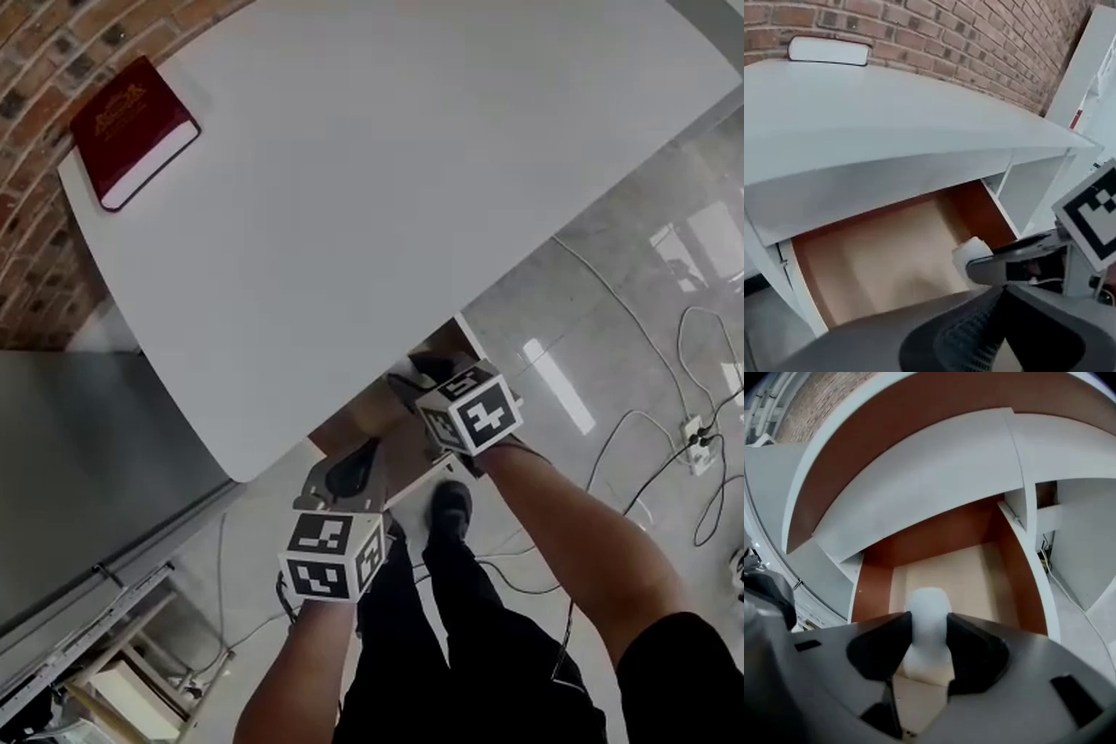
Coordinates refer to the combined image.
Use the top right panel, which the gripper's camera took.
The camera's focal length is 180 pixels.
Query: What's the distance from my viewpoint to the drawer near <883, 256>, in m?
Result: about 0.279 meters
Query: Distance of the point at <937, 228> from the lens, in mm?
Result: about 344 millimeters
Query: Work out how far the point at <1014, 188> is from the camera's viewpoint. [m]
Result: about 0.806 meters
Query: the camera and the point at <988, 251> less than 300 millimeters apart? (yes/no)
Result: yes
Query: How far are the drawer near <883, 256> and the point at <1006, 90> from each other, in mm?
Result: about 1099 millimeters
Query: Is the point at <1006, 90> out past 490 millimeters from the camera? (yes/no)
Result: yes
